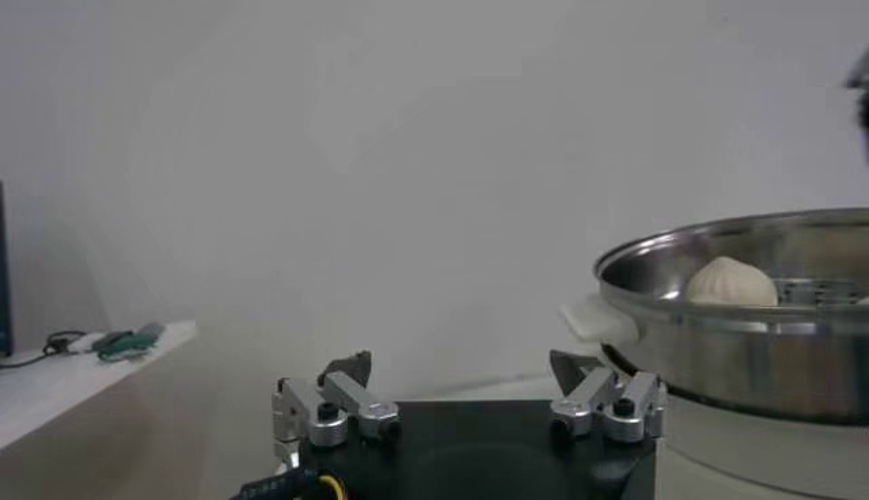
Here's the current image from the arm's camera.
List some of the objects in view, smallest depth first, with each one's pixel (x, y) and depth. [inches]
metal steamer pot: [805, 358], 10.0 in
white steamed bun: [725, 280], 16.6 in
green object: [139, 344], 20.5 in
black cable: [57, 343], 23.6 in
black monitor: [6, 328], 24.7 in

